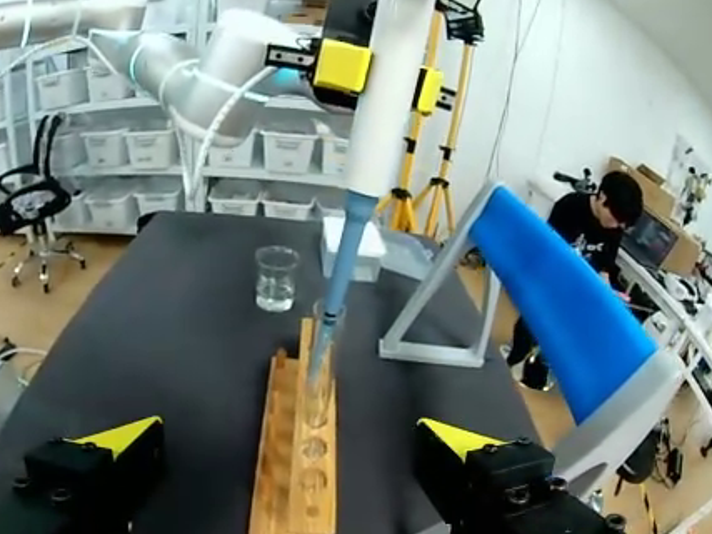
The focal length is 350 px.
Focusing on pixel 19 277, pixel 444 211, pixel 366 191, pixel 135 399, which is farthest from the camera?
pixel 444 211

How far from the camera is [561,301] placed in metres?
0.226

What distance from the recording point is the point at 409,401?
42.2 cm

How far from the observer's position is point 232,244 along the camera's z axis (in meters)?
0.679

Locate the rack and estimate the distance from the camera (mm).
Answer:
(305, 451), 251 mm

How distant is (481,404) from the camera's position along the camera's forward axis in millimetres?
436

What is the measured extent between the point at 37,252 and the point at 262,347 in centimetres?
224.8

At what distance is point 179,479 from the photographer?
266 millimetres

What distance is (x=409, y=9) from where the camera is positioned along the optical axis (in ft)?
0.405

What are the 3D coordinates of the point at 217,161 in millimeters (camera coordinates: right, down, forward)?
(-749, -609, 1800)

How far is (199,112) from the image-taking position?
346 mm

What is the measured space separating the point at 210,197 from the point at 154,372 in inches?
70.76

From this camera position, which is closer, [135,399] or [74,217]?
[135,399]

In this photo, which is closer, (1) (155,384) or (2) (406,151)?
(1) (155,384)

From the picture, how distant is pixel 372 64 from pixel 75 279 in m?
2.115

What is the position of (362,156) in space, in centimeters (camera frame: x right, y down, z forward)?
(0.4, -5.3, 16.3)

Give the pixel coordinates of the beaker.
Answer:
(277, 279)

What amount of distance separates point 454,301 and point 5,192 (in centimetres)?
237.5

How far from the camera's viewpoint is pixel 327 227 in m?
0.659
